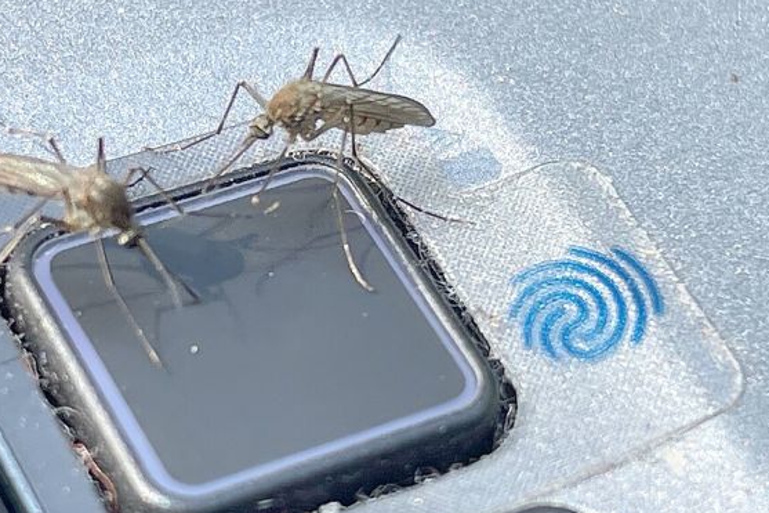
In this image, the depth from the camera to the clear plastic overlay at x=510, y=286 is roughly six centimetres.
